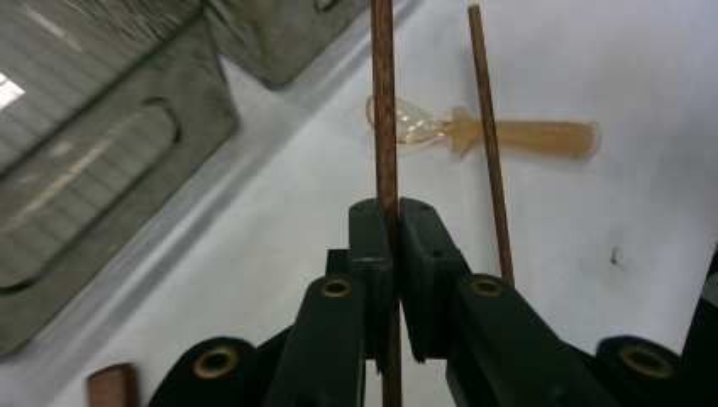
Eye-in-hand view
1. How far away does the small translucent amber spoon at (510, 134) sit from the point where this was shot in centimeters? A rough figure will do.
20 cm
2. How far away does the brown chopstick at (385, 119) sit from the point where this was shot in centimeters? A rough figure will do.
10 cm
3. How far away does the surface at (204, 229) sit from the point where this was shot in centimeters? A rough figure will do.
18 cm
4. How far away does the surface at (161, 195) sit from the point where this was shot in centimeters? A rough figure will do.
17 cm
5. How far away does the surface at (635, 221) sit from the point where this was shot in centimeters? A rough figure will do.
20 cm
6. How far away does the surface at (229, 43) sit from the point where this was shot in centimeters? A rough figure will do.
19 cm
